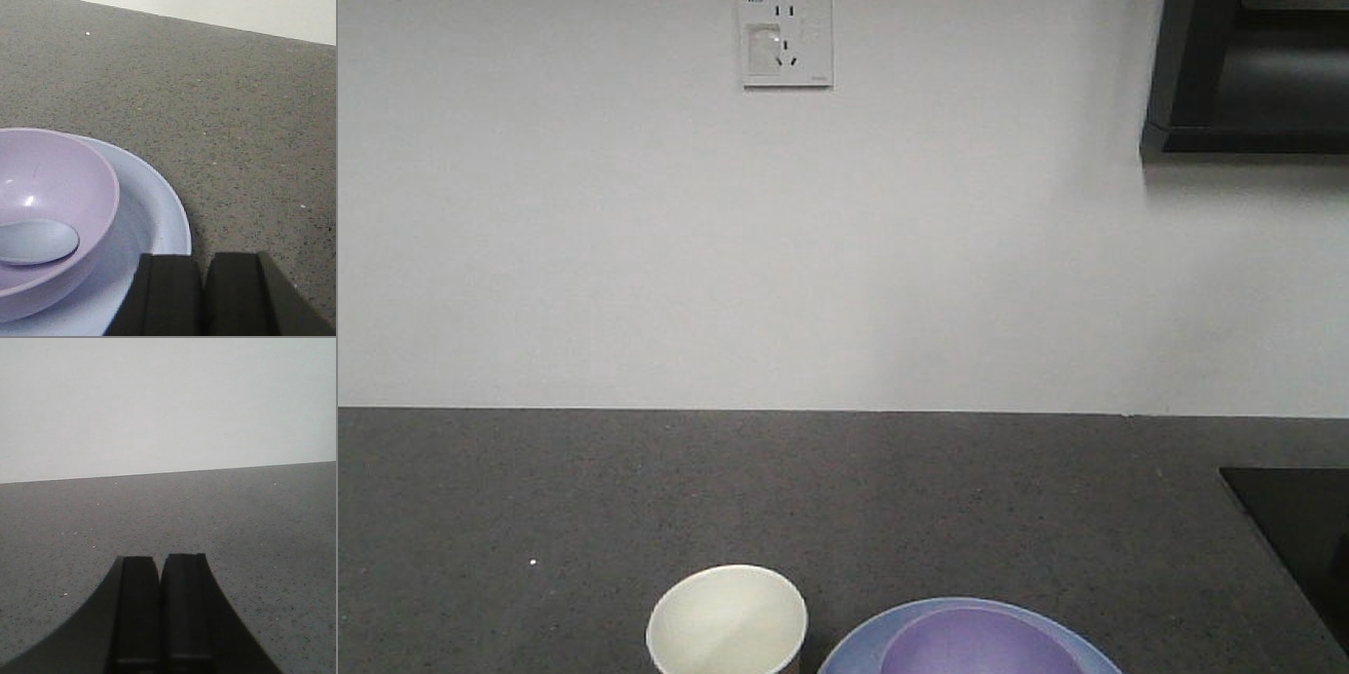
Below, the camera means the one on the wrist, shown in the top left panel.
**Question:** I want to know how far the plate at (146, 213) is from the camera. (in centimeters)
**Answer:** approximately 35.1 cm

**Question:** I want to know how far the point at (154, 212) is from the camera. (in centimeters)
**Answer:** approximately 34.8 cm

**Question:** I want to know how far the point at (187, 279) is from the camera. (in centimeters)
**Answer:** approximately 9.9 cm

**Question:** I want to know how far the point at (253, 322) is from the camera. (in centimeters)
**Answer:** approximately 8.9 cm

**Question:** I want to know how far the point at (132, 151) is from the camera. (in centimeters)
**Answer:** approximately 43.2 cm

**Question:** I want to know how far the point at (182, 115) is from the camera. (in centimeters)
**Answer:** approximately 47.7 cm

